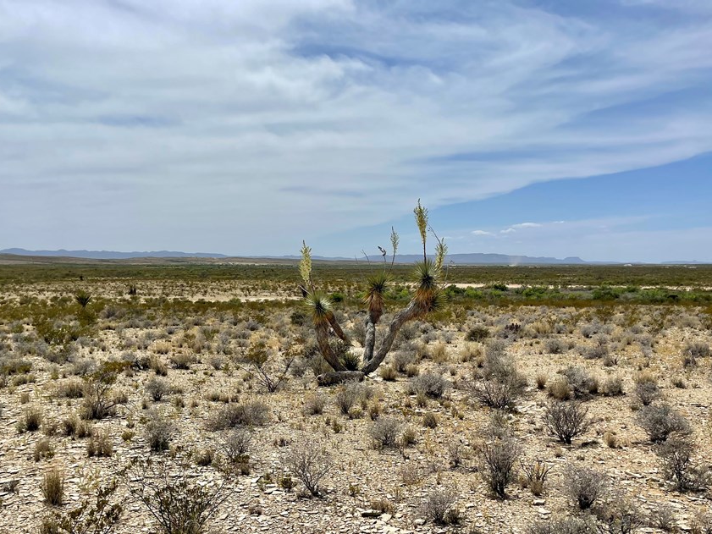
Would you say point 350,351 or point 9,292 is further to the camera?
point 9,292

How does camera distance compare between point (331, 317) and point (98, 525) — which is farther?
point (331, 317)

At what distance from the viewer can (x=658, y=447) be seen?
8.03m

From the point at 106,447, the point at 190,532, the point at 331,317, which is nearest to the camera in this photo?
the point at 190,532

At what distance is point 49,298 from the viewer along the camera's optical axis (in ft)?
130

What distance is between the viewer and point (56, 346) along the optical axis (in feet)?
58.2

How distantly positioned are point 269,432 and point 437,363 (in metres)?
7.50

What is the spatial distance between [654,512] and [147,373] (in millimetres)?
12670

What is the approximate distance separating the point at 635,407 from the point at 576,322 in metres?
14.3

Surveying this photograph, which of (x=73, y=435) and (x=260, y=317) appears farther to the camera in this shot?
(x=260, y=317)

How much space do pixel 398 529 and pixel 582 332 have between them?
1730cm

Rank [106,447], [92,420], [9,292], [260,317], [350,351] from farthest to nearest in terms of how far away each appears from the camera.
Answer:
[9,292]
[260,317]
[350,351]
[92,420]
[106,447]

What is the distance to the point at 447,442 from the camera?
8.62 metres

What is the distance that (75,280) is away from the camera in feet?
223

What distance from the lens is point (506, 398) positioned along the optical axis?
1066cm

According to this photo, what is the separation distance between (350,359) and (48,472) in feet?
26.7

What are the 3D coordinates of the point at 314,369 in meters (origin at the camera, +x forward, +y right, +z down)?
(14.08, -1.19, 2.98)

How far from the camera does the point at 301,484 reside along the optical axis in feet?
23.2

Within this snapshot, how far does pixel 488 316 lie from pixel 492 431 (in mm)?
18419

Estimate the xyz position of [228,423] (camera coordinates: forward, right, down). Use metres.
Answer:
(9.46, -2.46, 3.04)

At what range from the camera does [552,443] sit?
28.1ft

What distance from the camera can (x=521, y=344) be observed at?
18.5 metres

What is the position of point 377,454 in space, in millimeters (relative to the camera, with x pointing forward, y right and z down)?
(8154, 366, 3164)
